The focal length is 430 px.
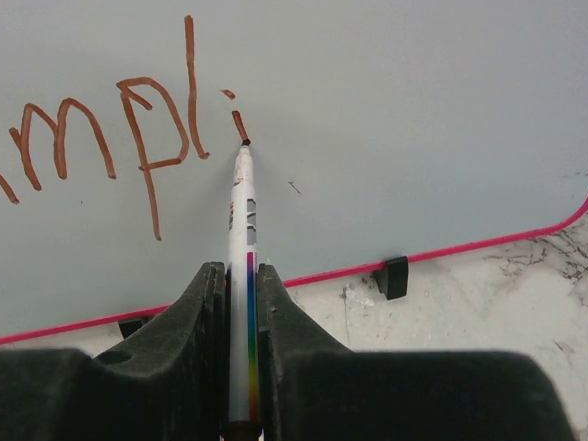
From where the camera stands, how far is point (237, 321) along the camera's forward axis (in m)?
0.118

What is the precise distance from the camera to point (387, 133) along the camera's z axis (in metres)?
0.214

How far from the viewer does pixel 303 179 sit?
8.63 inches

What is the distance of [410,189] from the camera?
23.7 cm

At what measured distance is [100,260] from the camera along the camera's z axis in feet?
0.726

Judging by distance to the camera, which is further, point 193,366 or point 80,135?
point 80,135

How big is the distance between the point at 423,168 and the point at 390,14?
3.22 inches

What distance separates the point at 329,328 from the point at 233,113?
0.155 meters

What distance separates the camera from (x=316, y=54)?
0.183m

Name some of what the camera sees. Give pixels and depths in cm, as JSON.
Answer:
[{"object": "white marker", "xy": [242, 216], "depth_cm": 15.9}, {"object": "board", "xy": [432, 96], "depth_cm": 20.7}]

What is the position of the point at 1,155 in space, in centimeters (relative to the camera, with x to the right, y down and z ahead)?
(-12.8, -2.8, 17.8)

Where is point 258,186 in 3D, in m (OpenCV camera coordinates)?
(-0.018, -0.017, 0.216)

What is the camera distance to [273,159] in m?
0.209

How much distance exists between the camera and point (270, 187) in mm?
218

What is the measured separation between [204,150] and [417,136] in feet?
0.343

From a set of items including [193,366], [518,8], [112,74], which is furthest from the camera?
[518,8]

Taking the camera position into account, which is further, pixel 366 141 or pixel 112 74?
pixel 366 141

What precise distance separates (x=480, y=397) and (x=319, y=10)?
17.1 centimetres
